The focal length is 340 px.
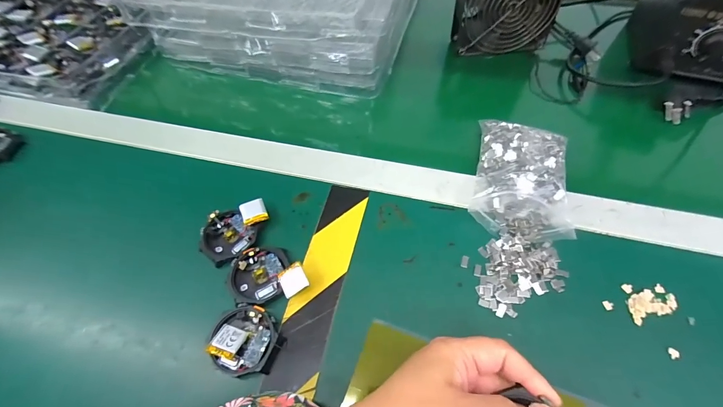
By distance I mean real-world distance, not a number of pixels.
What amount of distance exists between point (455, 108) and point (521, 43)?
131mm

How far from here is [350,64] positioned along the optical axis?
0.399 meters

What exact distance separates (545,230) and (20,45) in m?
0.696

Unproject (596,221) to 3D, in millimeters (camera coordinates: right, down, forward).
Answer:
(219, 17, 316)

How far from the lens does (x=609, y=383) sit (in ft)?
0.801

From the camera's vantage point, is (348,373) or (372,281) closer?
(348,373)

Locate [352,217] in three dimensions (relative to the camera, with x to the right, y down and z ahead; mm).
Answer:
(-8, 13, 325)

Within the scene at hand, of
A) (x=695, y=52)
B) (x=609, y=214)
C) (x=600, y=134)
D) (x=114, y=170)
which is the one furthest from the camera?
(x=600, y=134)

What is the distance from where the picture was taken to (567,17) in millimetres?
612

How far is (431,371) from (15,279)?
1.743ft

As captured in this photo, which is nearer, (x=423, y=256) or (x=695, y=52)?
(x=423, y=256)

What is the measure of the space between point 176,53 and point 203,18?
9.1 centimetres

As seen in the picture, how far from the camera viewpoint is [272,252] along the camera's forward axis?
29.8cm

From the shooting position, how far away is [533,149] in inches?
13.15

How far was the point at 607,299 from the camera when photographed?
0.277 meters

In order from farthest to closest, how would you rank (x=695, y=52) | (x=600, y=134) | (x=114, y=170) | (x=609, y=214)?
(x=600, y=134) → (x=114, y=170) → (x=695, y=52) → (x=609, y=214)

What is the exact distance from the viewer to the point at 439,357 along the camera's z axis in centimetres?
20.0

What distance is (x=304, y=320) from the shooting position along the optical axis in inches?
10.77

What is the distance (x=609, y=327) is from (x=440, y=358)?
16.3 centimetres

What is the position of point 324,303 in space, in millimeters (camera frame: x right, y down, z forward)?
(-31, 83, 280)

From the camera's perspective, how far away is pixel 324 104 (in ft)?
1.577

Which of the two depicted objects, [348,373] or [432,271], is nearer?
[348,373]

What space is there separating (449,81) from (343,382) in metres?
0.456
